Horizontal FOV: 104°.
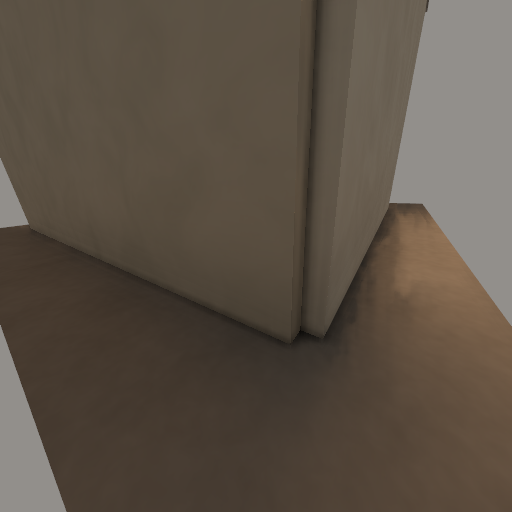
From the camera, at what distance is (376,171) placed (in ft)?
3.64

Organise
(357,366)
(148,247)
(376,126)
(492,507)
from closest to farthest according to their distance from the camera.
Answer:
(492,507) → (357,366) → (376,126) → (148,247)

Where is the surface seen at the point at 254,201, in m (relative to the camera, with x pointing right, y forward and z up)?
(-0.004, 0.554, 0.152)

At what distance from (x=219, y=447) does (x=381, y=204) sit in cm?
215.5

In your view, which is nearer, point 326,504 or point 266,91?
point 326,504

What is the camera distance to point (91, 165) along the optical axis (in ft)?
3.53

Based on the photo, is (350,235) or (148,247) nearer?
(350,235)

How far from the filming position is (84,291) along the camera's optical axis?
1.02 m

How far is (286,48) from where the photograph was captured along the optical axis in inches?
15.76

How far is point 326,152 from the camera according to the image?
0.49m

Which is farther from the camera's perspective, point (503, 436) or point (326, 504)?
point (503, 436)

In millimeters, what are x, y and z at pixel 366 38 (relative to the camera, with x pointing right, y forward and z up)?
(265, 478, 522)

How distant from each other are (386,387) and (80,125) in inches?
64.85

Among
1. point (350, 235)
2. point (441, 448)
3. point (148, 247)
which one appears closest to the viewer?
point (441, 448)

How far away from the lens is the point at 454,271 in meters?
1.09

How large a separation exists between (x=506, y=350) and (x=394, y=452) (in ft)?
1.74

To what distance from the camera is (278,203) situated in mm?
514

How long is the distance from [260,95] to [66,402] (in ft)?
2.87

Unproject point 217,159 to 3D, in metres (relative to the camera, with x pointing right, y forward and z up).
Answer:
(-0.113, 0.582, 0.282)

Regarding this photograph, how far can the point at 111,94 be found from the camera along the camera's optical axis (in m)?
0.78

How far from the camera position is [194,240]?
0.76 meters

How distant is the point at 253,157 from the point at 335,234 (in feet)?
0.99

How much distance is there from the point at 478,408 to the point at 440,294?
0.57 meters
